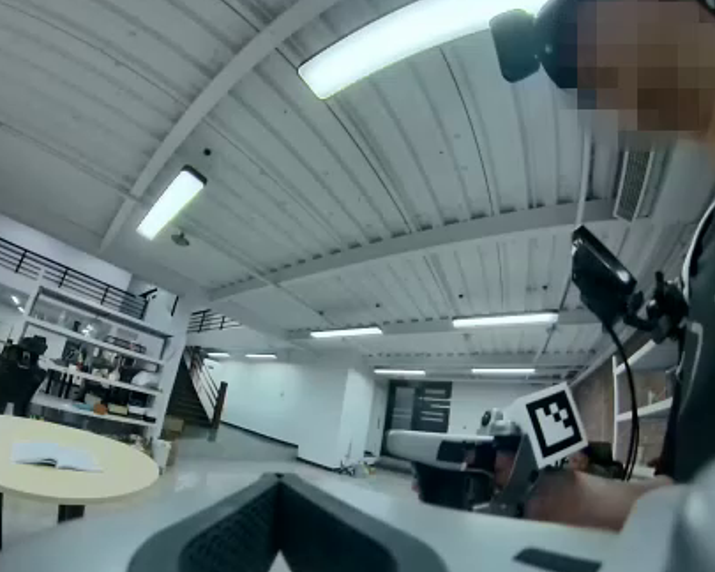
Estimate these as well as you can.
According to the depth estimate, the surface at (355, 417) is 546 centimeters from the camera.
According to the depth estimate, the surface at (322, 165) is 196 centimeters from the camera.
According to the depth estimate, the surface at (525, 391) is 580 centimeters from the camera.
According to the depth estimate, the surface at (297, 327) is 536 centimeters from the camera.
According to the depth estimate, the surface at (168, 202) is 173 centimeters from the camera.
